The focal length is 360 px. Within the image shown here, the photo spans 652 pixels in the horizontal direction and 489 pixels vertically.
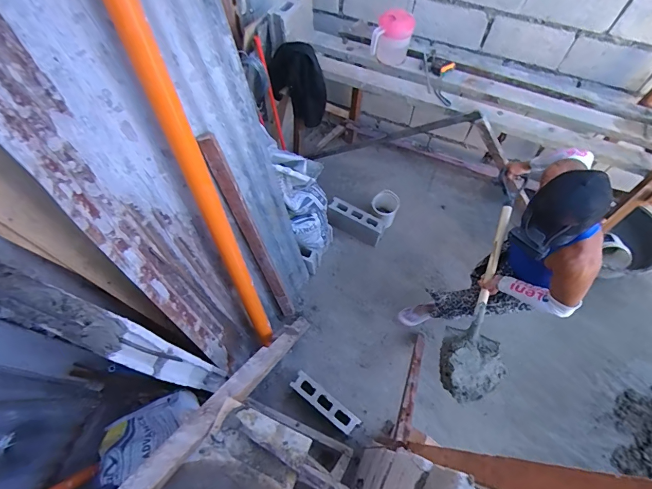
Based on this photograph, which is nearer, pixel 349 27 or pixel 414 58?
pixel 414 58

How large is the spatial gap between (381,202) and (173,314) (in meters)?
1.619

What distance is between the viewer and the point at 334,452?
1.798 metres

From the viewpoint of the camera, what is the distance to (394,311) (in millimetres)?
2284

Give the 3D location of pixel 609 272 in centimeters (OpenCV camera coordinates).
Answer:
(180.2, 17.8, 228.2)

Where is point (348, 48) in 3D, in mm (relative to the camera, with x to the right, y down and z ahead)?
(127, -1118, 2041)

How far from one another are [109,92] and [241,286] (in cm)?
104.7

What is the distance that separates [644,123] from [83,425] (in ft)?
10.011

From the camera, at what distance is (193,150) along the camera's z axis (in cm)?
130.6

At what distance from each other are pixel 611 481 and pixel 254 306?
166.5cm

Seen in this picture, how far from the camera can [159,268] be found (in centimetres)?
126.1

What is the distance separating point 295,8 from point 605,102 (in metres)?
1.644

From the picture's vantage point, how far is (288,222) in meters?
1.954

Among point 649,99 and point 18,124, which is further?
point 649,99

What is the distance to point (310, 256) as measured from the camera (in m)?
2.258

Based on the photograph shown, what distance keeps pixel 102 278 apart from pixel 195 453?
0.637 meters

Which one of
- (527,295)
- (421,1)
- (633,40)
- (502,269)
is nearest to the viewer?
(527,295)

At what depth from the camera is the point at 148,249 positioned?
47.83 inches

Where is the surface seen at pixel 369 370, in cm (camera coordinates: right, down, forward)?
(25.5, 73.7, 210.6)

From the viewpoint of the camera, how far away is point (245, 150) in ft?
4.801

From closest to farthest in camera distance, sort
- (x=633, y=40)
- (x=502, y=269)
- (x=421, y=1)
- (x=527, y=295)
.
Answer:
(x=527, y=295), (x=502, y=269), (x=633, y=40), (x=421, y=1)

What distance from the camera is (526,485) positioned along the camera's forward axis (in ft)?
1.562

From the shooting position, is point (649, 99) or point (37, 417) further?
point (649, 99)
